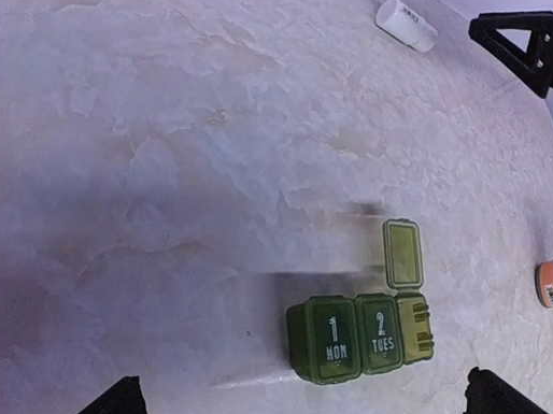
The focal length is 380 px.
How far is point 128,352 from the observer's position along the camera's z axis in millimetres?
144

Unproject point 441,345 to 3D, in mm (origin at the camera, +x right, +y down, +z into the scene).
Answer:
(114, 97, 235)

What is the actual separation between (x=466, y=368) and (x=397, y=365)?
10.7cm

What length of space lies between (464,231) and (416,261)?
0.10 meters

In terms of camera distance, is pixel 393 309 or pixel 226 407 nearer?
pixel 226 407

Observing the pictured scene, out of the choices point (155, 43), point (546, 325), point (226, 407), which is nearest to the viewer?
point (226, 407)

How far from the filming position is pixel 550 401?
0.30 m

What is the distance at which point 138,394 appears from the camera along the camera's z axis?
0.307 feet

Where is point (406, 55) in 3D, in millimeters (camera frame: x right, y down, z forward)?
(125, -149, 336)

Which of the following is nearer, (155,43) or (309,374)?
(309,374)

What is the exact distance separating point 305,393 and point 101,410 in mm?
125

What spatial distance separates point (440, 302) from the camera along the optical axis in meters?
0.25

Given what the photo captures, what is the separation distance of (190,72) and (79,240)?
0.11 metres

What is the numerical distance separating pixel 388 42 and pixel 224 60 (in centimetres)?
18.7

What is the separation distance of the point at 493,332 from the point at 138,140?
0.30 m

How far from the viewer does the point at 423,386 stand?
21.6 cm

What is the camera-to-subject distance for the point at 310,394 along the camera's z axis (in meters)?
0.18

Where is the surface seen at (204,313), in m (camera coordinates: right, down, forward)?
(-0.033, 0.048, 0.167)

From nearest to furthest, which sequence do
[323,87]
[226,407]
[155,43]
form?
1. [226,407]
2. [155,43]
3. [323,87]

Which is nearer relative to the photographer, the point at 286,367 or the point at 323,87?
the point at 286,367

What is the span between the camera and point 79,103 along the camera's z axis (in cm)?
16.6

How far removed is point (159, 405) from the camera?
14.2 centimetres

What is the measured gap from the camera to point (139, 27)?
197 mm
